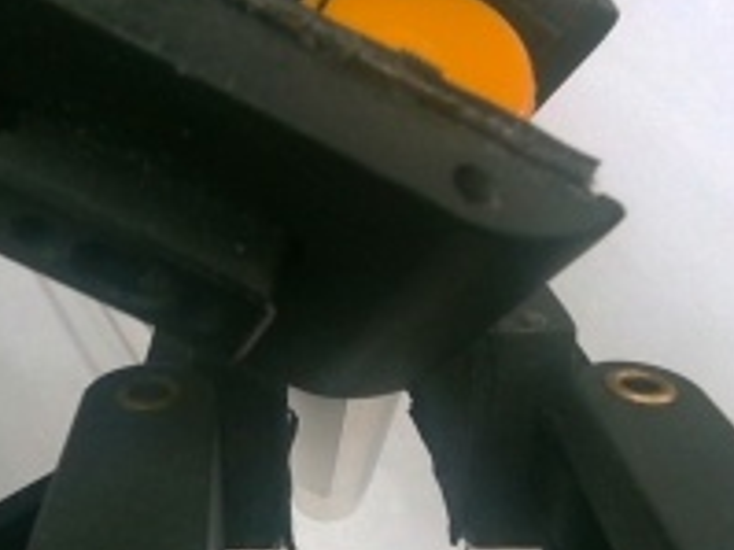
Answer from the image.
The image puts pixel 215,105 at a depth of 65 millimeters.
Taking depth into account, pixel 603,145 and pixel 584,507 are 202 millimeters apart.
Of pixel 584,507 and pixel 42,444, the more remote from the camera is pixel 42,444.
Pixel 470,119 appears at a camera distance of 64 millimeters.
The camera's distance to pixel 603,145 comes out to 260 millimeters.
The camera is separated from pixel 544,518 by 83 millimeters.
